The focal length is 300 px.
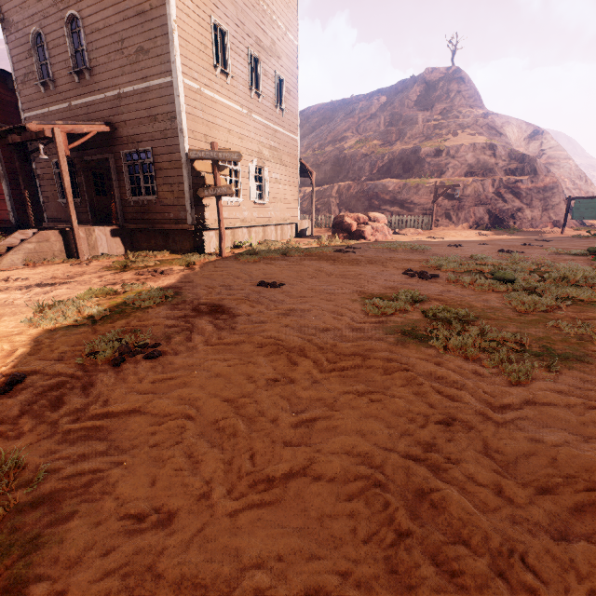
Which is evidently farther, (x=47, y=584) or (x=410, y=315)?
(x=410, y=315)

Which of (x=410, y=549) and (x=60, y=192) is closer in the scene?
(x=410, y=549)

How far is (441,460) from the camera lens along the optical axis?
1811 mm

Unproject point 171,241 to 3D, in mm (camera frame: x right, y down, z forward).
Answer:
(-4251, -1898, 10039)

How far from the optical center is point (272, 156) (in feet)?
43.2

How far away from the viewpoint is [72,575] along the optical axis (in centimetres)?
125

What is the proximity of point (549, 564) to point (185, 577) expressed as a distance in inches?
61.0

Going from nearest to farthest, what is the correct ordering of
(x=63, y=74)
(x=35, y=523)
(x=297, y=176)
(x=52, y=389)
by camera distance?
(x=35, y=523), (x=52, y=389), (x=63, y=74), (x=297, y=176)

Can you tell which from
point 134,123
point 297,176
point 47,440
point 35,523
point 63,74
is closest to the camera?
point 35,523

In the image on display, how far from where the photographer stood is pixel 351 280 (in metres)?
6.65

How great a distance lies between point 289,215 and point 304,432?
14141 mm

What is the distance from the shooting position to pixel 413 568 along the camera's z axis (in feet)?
4.13

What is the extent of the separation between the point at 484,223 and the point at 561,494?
73.1 ft

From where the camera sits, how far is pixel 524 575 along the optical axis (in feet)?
4.06

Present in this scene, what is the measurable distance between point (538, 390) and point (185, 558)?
283 centimetres

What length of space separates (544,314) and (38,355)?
21.3ft

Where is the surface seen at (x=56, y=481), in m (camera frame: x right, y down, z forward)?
(-1.35, 1.03, 1.67)

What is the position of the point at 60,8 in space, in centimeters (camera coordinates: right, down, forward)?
(-750, -912, 940)

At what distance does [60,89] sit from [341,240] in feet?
39.3

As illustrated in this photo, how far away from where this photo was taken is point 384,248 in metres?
11.3

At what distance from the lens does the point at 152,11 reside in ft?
26.6

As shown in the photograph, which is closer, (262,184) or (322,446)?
(322,446)

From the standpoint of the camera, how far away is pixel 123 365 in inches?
117
